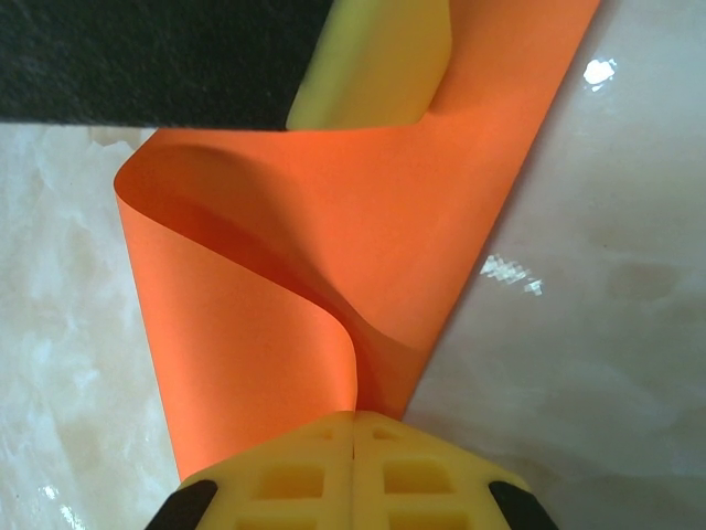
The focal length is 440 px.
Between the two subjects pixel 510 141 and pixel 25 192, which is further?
pixel 25 192

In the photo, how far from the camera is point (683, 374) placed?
0.069m

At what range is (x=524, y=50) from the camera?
7.8 cm

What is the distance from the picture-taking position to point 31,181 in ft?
0.555

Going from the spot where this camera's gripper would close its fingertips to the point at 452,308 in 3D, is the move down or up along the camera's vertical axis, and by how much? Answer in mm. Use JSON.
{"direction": "up", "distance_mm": 28}

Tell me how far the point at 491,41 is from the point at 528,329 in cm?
5.4

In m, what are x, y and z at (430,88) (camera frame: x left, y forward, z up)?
(-0.014, 0.077, 0.032)

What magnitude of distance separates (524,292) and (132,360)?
0.118 meters

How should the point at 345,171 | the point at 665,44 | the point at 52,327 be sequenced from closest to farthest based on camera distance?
1. the point at 665,44
2. the point at 345,171
3. the point at 52,327

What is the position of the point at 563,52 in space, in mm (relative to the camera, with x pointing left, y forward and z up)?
(-37, 76, 38)

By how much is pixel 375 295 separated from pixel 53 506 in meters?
0.152

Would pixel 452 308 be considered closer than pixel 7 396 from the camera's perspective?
Yes

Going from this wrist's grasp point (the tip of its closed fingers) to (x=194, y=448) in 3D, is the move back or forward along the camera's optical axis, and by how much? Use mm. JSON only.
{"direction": "forward", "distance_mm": 20}

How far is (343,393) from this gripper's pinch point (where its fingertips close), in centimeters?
0.9

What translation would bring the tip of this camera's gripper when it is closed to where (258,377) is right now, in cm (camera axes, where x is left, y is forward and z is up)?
(2.4, 1.2, 0.9)

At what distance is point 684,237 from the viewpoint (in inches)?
2.72

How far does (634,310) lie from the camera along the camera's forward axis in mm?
72

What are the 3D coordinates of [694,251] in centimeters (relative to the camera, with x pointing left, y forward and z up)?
(-5.4, 6.8, 0.3)

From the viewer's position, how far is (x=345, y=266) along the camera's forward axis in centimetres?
9.7

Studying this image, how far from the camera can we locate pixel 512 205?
8.2 cm

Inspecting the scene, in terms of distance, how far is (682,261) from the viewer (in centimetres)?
6.9

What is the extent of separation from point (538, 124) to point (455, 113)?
0.051 feet

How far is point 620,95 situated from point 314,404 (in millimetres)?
86

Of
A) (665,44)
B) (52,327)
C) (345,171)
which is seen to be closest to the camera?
(665,44)

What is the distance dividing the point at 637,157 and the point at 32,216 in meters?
0.198

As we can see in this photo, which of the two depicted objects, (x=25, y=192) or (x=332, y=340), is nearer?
(x=332, y=340)

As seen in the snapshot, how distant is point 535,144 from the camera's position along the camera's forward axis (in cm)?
8.0
